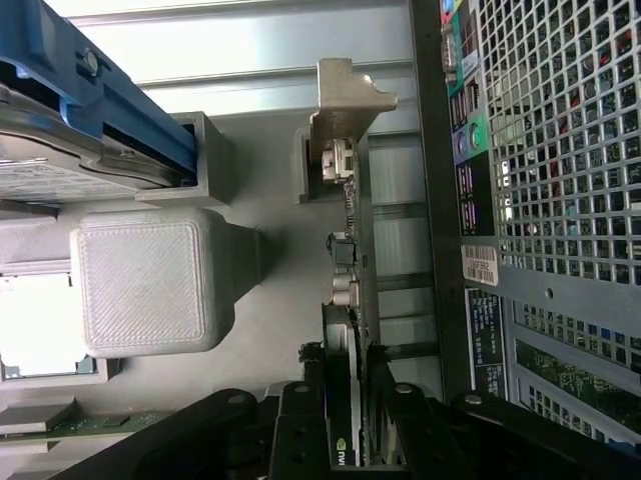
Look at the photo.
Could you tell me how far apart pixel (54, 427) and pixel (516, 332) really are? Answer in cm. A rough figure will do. 24 centimeters
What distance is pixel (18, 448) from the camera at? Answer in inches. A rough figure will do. 7 inches
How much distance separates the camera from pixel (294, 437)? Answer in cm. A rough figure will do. 8 centimeters
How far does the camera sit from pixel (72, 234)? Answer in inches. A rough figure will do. 3 inches
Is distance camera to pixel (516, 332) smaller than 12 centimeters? no
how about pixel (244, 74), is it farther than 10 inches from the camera no
